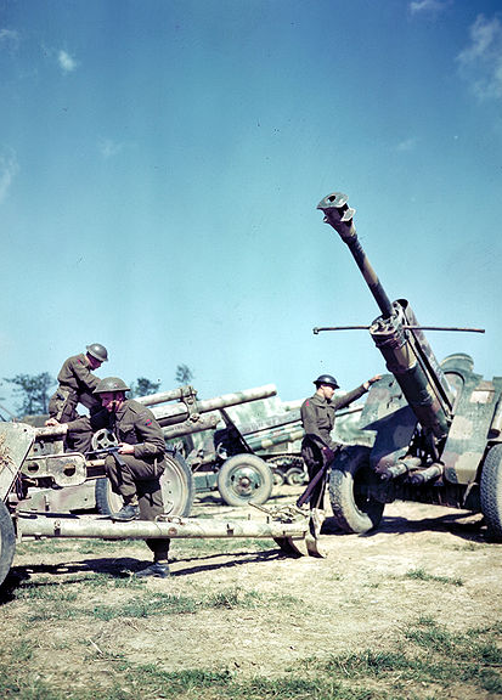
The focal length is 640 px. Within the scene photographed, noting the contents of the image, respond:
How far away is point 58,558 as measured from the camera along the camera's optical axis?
6182 mm

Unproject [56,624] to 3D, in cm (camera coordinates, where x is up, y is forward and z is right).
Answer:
(-167, 389, -118)

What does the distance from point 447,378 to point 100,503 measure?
4391 millimetres

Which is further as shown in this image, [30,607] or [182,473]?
[182,473]

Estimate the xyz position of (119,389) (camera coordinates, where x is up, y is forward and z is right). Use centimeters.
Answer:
(-33, 534, -109)

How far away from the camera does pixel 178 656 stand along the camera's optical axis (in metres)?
3.37

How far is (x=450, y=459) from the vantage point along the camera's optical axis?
696 centimetres

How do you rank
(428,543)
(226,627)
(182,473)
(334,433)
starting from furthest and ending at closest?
(334,433)
(182,473)
(428,543)
(226,627)

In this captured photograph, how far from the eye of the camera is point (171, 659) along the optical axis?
10.9 ft

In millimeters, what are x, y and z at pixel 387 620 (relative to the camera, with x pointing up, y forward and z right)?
(-1727, 4093, 869)

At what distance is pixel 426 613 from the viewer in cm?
426

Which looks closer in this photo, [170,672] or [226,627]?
[170,672]

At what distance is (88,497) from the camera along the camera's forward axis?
7.32 meters

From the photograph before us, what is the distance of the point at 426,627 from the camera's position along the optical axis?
3.91 metres

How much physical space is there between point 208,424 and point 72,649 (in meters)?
7.42

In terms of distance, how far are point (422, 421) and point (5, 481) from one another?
4.50m

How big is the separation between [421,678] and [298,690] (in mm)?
611

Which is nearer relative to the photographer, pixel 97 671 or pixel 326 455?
pixel 97 671

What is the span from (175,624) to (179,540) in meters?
3.29

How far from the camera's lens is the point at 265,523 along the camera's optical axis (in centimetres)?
562

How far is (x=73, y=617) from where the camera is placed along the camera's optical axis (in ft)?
13.2

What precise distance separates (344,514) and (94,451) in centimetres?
322

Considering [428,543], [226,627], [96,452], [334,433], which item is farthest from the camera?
[334,433]
